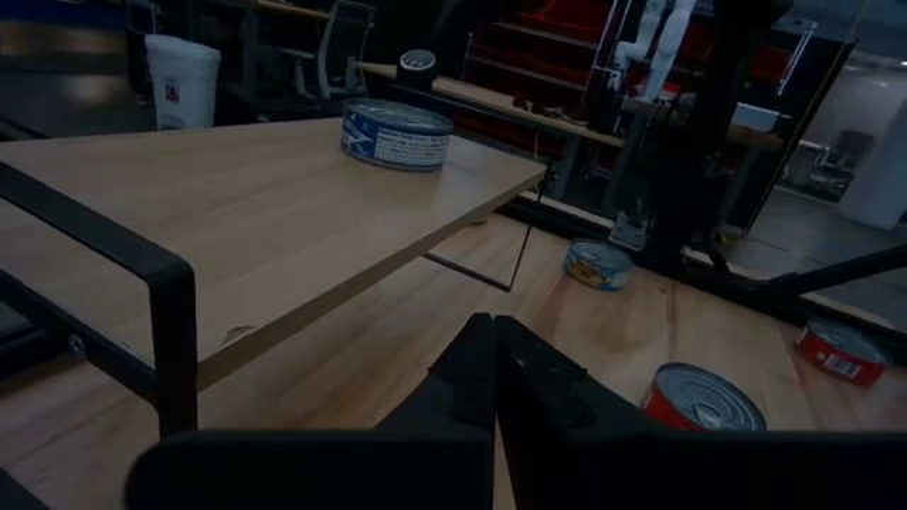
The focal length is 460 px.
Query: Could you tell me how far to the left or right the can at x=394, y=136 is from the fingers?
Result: 2.2 in left
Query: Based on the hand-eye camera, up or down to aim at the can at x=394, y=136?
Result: up
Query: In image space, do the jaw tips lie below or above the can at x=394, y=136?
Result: below
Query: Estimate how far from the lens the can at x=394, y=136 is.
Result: 12.8 in
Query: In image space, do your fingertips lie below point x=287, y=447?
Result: no
